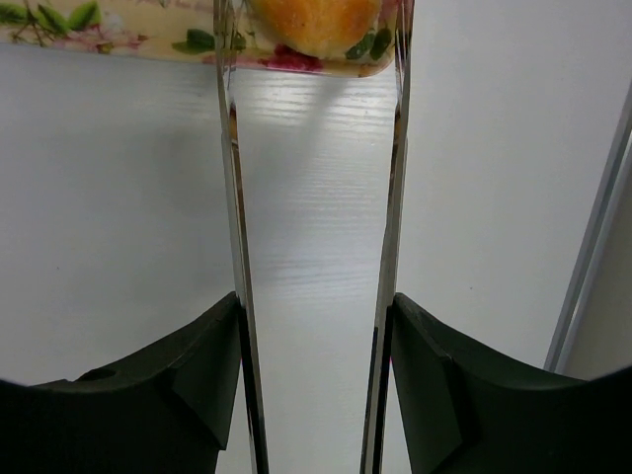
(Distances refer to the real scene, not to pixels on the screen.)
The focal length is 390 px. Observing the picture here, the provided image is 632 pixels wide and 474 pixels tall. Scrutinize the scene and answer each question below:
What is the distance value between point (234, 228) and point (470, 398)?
195 millimetres

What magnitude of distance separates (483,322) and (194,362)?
11.21 inches

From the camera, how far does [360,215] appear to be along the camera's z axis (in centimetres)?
25.8

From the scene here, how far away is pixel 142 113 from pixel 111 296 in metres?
0.114

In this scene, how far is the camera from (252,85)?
214 millimetres

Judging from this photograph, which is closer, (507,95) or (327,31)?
(327,31)

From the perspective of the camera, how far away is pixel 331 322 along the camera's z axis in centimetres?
28.4

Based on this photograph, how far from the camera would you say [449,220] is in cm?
27.5

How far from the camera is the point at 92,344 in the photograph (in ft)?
0.819

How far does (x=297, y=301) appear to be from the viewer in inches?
10.71

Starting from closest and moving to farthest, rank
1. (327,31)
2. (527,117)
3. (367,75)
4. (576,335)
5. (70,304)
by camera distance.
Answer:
(327,31) < (367,75) < (70,304) < (527,117) < (576,335)

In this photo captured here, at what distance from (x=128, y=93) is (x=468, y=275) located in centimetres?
25.5

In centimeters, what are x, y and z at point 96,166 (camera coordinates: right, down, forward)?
(-12.5, -4.1, 21.2)

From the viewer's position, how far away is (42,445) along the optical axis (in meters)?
0.045

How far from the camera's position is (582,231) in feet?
1.007

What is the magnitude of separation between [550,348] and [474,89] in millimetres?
247

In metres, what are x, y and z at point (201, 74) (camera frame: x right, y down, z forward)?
(-0.065, -0.090, 0.207)

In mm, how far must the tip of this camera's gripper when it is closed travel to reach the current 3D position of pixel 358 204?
118

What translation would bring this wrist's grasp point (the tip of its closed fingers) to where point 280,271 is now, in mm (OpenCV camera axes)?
(-25, -2, 111)

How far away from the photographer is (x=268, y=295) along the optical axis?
26.5cm

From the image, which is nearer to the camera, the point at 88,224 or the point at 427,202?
the point at 88,224

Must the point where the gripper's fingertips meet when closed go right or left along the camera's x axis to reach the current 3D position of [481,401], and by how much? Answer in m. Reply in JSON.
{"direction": "right", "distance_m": 0.029}

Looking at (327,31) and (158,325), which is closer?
(327,31)

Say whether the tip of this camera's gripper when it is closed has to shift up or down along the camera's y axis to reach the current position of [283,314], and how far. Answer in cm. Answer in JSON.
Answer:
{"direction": "down", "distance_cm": 2.9}

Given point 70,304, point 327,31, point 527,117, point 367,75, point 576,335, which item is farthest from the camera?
point 576,335

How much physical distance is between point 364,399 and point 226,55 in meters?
0.270

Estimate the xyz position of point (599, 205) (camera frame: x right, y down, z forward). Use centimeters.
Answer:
(21.7, -2.8, 30.1)
